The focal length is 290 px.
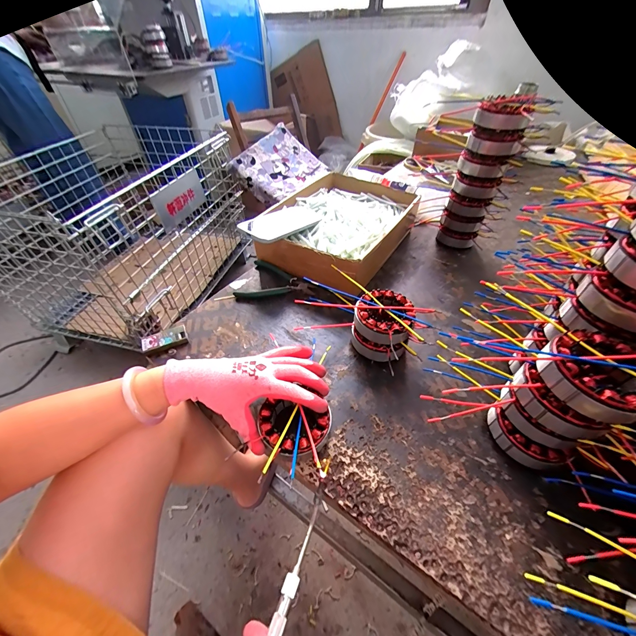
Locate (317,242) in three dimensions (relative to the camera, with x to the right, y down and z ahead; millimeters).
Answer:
(-2, -146, 561)

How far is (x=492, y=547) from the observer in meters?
0.29

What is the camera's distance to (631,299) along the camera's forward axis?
27.4cm

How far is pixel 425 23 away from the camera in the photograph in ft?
4.64

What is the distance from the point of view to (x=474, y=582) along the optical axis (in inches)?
10.69

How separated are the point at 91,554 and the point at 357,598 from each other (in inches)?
24.52

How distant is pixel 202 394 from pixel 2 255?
107.3 cm

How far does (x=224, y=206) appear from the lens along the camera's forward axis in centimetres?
130.0

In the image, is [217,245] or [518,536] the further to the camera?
[217,245]

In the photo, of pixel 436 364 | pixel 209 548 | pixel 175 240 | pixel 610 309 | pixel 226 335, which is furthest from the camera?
pixel 175 240

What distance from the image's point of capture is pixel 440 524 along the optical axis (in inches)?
11.97

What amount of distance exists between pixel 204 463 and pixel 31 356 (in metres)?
1.27

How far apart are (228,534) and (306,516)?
0.26 m

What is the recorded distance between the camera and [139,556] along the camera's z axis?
13.57 inches

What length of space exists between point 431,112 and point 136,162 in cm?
143.7

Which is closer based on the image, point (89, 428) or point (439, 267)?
point (89, 428)

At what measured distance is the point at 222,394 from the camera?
326mm

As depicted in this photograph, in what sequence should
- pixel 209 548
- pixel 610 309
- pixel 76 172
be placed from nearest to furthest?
pixel 610 309
pixel 209 548
pixel 76 172

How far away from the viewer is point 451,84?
1.14 m

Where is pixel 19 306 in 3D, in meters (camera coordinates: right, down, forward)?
(-1.132, -0.044, 1.095)

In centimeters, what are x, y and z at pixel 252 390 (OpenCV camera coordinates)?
(-7.6, 8.4, 33.2)

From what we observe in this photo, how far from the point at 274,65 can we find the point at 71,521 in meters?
2.45

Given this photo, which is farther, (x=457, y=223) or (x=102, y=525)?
(x=457, y=223)
